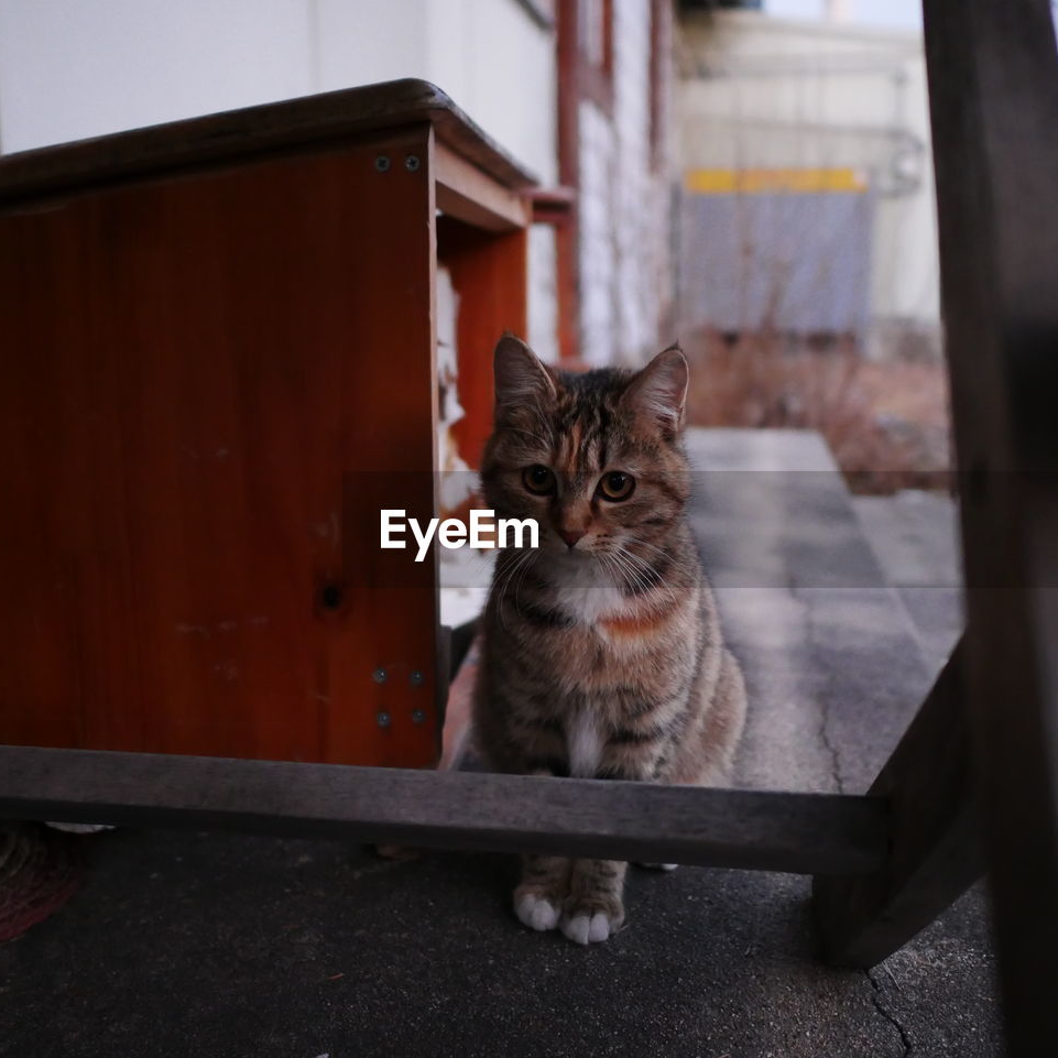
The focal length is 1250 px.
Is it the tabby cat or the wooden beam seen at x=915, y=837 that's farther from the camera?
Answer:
tabby cat
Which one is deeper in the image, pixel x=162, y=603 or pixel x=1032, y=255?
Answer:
pixel x=162, y=603
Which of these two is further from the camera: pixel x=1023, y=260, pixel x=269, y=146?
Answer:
pixel x=269, y=146
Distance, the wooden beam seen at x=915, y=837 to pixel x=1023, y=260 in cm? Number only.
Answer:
28.6
